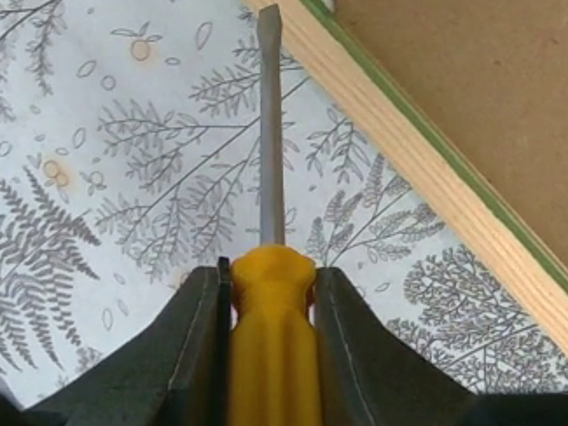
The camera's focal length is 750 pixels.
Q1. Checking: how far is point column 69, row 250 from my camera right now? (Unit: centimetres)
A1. 35.0 centimetres

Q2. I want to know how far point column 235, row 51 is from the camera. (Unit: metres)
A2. 0.273 metres

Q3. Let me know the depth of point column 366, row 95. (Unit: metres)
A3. 0.238 metres

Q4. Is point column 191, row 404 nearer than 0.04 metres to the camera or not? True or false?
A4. false

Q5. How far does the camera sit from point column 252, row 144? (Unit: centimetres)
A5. 28.5 centimetres

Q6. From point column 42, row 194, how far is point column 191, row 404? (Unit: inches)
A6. 11.1 inches

